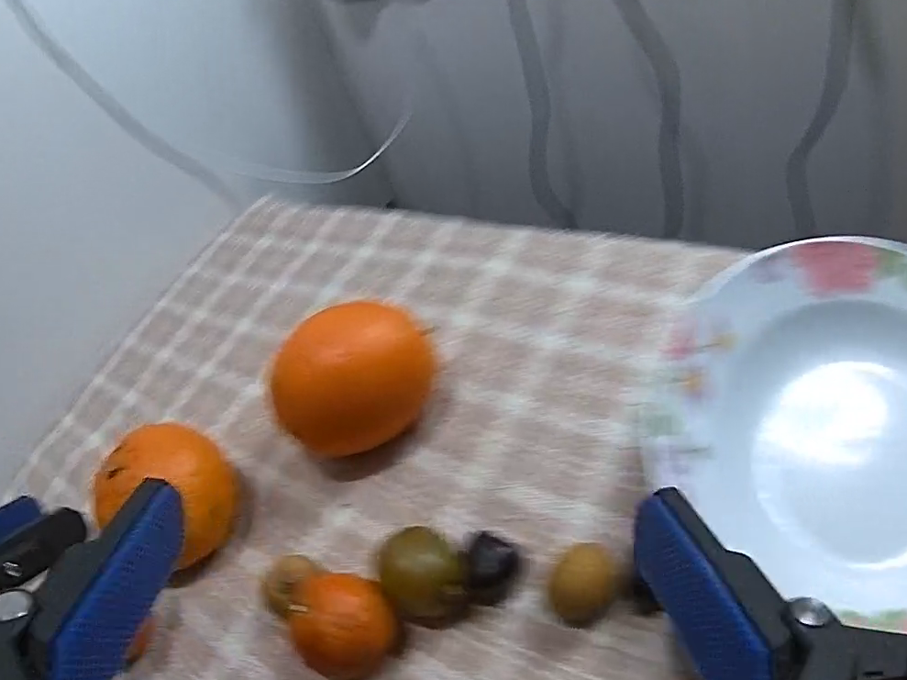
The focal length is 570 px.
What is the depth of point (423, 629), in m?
0.188
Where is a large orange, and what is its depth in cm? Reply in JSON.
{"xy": [355, 370], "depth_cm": 22.2}
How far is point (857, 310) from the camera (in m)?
0.181
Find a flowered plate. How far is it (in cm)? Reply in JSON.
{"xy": [845, 403], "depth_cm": 17.1}
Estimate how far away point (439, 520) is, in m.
0.218
